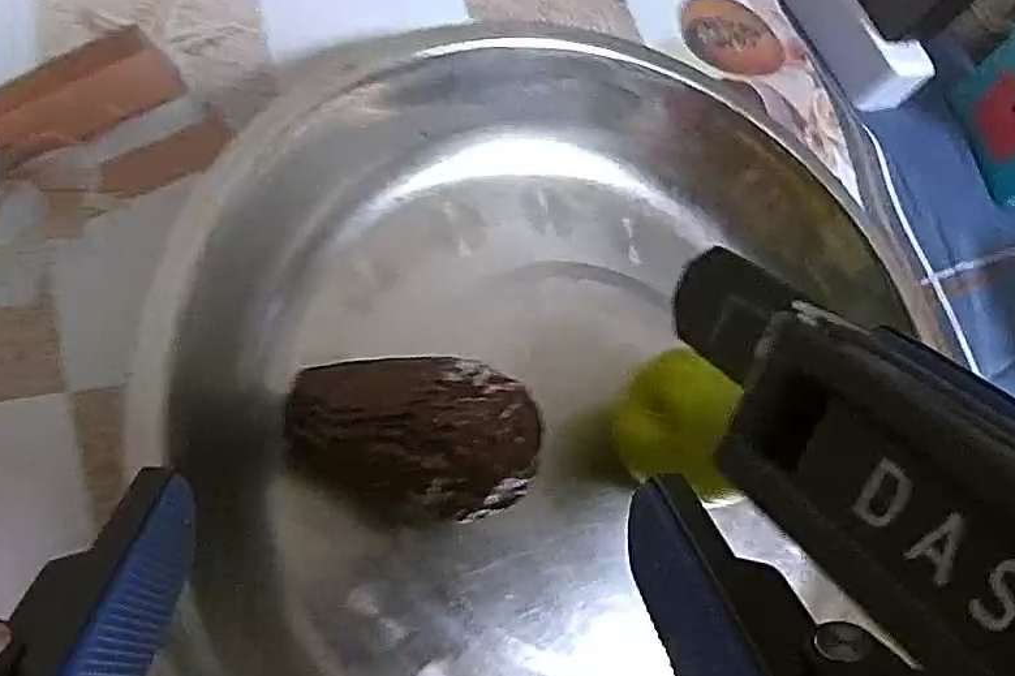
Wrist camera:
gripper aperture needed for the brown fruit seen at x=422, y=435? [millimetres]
34 mm.
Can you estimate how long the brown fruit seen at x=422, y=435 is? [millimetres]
54 mm.
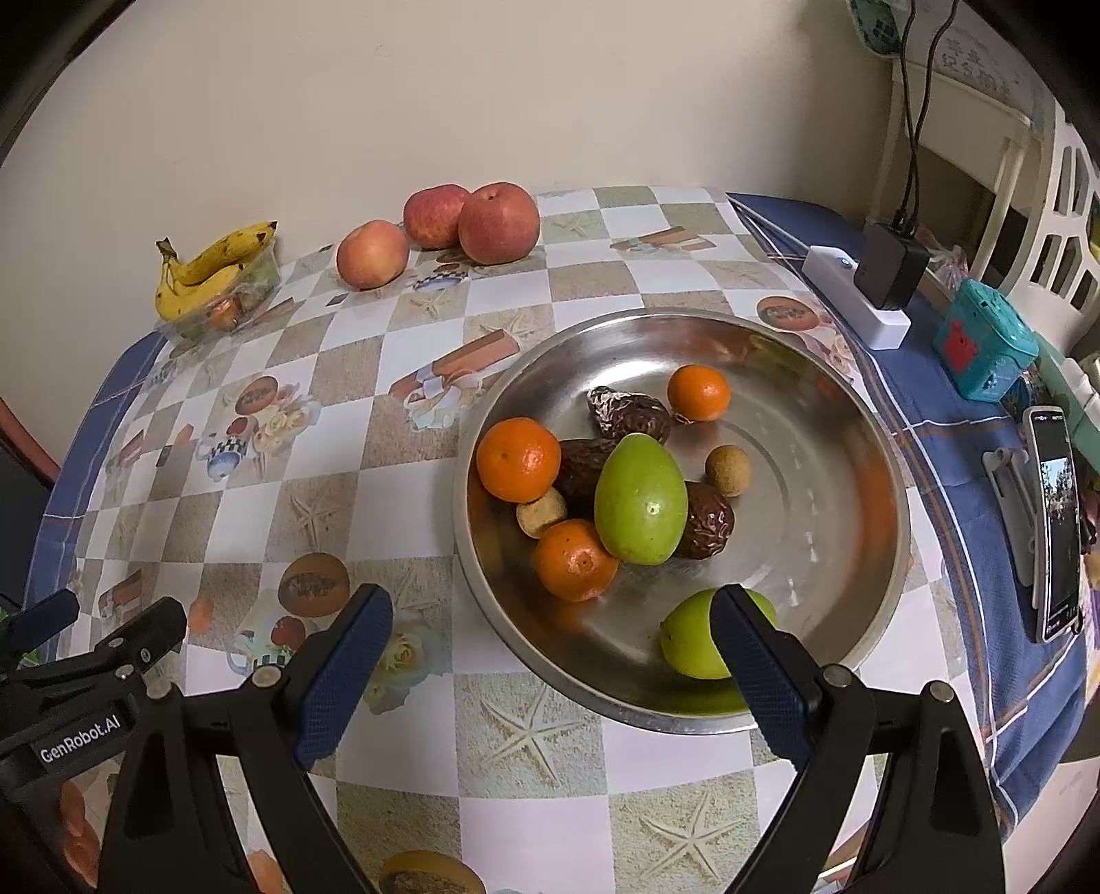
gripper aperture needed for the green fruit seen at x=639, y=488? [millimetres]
37 mm.
